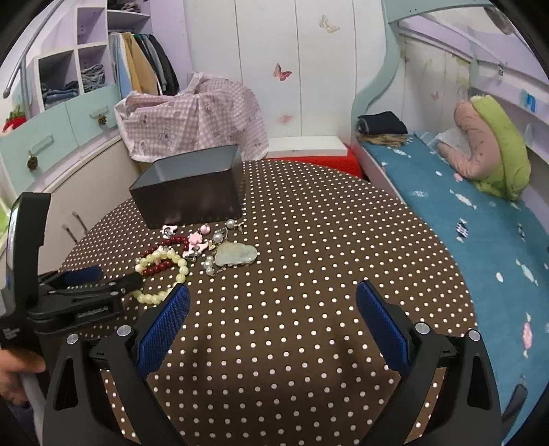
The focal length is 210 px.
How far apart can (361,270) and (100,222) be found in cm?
42.9

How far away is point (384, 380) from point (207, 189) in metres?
0.253

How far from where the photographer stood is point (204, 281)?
0.649ft

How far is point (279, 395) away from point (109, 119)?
48.04 inches

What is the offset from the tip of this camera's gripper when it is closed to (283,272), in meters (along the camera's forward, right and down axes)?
(0.069, 0.012, 0.005)

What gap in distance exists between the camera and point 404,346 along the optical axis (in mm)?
61

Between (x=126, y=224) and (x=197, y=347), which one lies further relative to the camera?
(x=126, y=224)

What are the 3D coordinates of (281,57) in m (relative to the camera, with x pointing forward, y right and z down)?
(1.097, 0.077, -1.163)

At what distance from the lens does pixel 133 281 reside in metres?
0.174

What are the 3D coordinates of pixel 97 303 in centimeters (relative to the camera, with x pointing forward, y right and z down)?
(11.4, -13.2, 5.7)

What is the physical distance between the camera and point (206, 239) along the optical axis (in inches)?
9.59

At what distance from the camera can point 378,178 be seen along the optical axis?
1.019 metres

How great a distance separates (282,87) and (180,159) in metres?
1.317

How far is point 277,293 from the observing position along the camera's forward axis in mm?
181

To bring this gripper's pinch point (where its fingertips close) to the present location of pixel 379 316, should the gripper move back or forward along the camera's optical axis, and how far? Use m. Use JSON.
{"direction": "back", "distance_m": 0.044}

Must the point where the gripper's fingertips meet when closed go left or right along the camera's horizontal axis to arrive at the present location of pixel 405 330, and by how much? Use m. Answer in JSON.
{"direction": "right", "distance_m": 0.054}

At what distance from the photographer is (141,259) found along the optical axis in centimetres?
20.5

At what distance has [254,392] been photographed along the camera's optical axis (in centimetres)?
11.6

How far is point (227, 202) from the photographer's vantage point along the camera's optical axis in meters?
0.248

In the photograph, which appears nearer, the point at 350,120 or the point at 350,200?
the point at 350,200

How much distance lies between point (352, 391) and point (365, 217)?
7.75 inches

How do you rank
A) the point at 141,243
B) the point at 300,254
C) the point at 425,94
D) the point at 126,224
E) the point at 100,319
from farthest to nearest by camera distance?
the point at 425,94 > the point at 126,224 > the point at 141,243 > the point at 300,254 > the point at 100,319

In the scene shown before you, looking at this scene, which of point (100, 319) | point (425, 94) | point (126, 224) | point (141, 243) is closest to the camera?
point (100, 319)

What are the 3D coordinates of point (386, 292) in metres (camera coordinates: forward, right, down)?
(0.164, 0.104, 0.057)

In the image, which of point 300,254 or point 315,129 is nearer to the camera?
point 300,254

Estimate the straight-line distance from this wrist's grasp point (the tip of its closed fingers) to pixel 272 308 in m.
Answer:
0.050

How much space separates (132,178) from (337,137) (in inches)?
54.19
